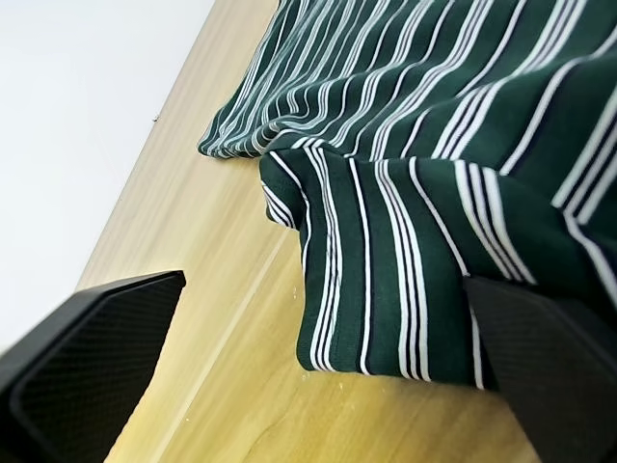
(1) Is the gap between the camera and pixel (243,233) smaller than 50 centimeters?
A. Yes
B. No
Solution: A
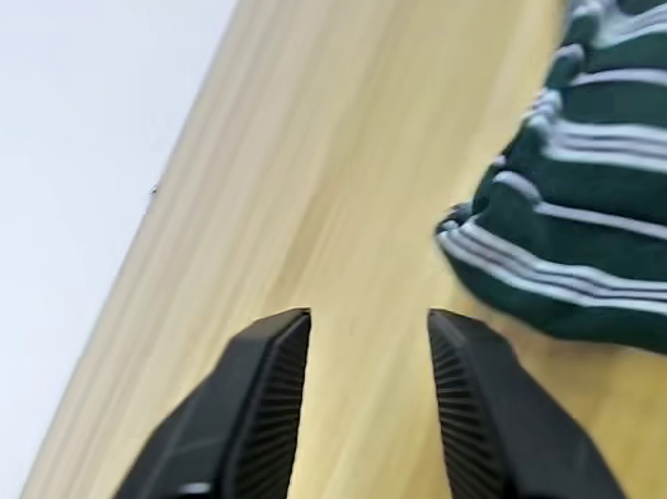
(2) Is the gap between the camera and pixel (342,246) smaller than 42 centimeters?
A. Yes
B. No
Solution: A
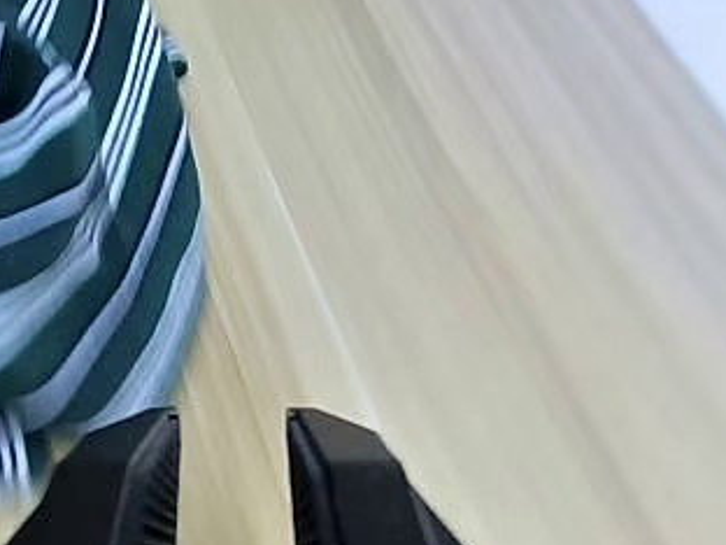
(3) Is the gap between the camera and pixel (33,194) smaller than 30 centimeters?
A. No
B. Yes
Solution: B
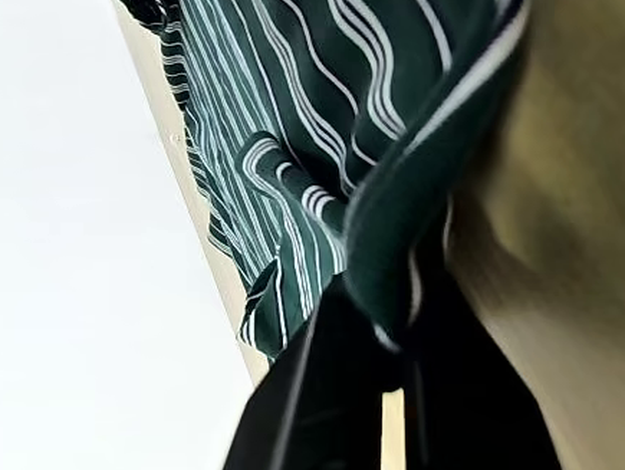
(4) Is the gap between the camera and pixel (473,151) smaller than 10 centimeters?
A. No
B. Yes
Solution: B
